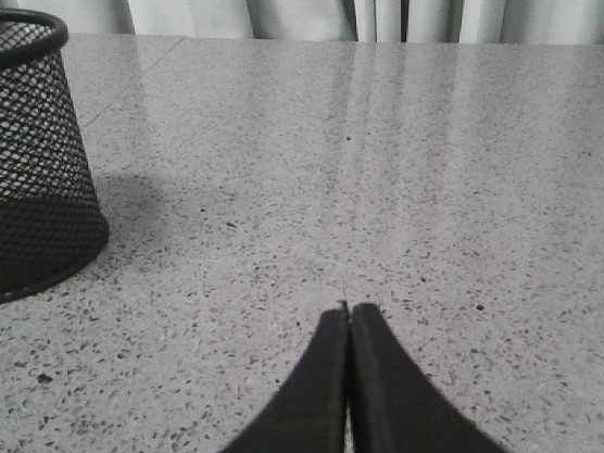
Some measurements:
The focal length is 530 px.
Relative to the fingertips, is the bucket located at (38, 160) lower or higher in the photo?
higher
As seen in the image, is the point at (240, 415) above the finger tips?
no
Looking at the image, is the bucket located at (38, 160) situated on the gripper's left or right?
left
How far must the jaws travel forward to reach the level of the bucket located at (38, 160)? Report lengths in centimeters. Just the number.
10.4
